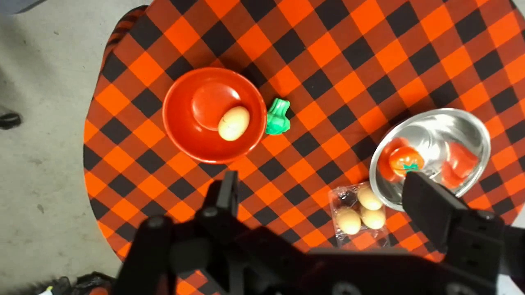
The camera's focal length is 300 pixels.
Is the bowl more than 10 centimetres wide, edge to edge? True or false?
true

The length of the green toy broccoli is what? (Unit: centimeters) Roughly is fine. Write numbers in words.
six centimetres

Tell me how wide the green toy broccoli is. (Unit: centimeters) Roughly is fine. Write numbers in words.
three centimetres

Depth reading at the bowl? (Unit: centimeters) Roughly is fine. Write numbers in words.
fifty-one centimetres

